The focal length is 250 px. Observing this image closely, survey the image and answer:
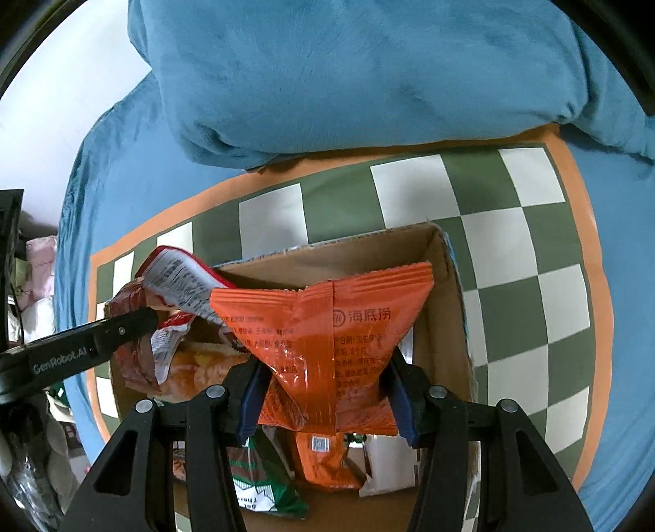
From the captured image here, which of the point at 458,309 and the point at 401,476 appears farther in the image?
the point at 401,476

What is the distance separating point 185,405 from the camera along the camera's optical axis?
7.0 cm

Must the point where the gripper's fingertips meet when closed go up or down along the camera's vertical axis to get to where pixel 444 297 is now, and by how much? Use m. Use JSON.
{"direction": "up", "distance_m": 0.024}

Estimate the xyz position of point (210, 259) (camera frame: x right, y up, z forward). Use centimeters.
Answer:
(-14.1, 2.3, 28.6)

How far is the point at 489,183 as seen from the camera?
0.214 metres

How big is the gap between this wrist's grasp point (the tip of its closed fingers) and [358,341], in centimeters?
4.6

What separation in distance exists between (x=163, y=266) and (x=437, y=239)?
0.575 ft

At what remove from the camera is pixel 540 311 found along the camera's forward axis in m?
0.188

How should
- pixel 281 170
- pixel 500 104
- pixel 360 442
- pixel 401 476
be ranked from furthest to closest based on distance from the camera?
1. pixel 281 170
2. pixel 360 442
3. pixel 401 476
4. pixel 500 104

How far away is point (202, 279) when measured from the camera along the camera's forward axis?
0.518 ft

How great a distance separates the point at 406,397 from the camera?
0.075 meters

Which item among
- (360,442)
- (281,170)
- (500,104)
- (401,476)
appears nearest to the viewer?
(500,104)

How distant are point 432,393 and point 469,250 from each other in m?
0.189

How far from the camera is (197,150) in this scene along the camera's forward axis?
0.552 ft

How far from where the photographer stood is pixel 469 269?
0.215 metres

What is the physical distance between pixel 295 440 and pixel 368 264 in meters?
0.184

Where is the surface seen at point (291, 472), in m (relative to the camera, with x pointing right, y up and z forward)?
(-0.036, -0.200, 0.204)

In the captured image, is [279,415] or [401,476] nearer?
[279,415]

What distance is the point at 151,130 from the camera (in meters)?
0.376

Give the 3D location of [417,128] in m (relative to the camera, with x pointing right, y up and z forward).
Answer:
(0.069, 0.112, 0.158)

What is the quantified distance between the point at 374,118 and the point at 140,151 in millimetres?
505

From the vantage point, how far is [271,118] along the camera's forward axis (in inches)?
5.74

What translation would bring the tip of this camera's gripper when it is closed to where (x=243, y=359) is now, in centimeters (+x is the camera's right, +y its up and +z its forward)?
(-7.2, -3.3, 7.4)

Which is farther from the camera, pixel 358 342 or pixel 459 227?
pixel 459 227

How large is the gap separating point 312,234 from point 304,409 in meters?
0.190

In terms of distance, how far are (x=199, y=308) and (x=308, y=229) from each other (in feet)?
0.437

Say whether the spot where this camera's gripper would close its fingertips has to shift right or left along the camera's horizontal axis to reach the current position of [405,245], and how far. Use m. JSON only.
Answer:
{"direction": "right", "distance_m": 0.046}
